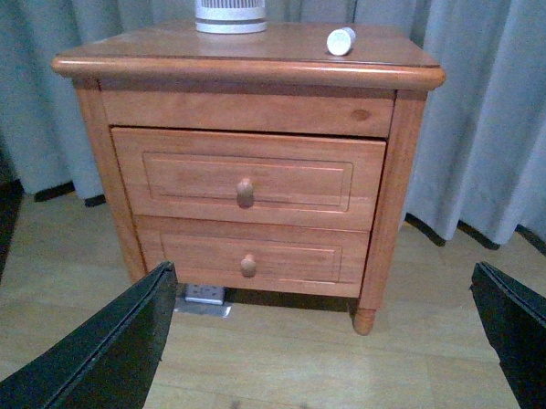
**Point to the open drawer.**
I can't find the open drawer in this picture.

**how much sideways and how much vertical for the gripper to target the bottle at <340, 41>
Tell me briefly.**
You'd go 5 cm to the right and 1 cm up.

